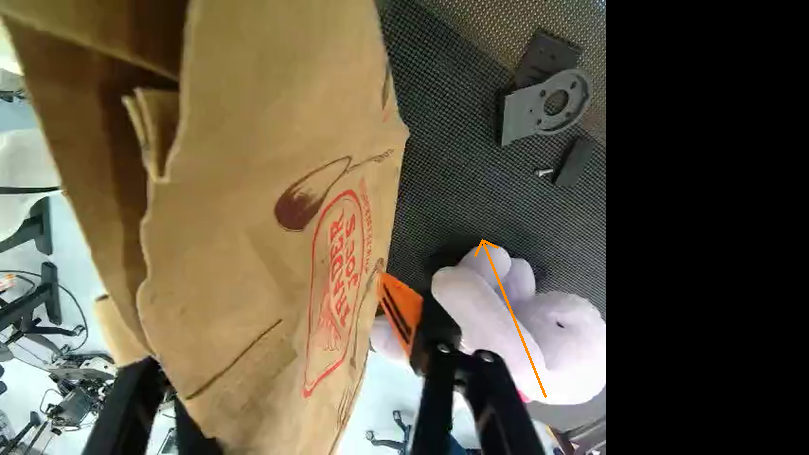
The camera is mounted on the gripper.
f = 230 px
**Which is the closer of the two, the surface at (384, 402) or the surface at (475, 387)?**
The surface at (475, 387).

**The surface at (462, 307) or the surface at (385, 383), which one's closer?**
The surface at (462, 307).

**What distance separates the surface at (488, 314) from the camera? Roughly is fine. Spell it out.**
Twenty-seven centimetres.

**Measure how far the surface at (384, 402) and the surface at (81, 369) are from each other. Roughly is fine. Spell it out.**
Two hundred thirty centimetres.

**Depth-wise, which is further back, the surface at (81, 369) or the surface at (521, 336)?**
The surface at (81, 369).

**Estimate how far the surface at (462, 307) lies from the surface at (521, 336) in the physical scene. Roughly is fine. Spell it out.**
Seven centimetres.

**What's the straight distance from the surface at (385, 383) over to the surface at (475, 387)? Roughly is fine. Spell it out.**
One hundred eighty-two centimetres.

